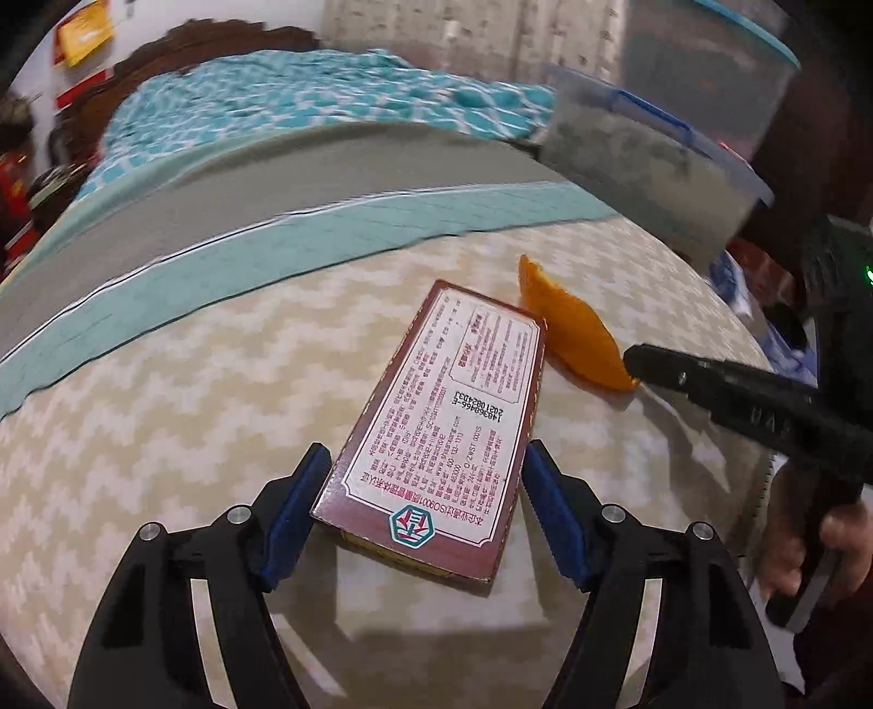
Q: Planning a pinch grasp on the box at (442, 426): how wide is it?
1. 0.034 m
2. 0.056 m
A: 2
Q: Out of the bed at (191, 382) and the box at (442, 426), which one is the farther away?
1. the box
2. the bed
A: 2
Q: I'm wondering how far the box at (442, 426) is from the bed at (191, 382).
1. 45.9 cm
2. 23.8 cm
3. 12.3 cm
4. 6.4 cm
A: 3
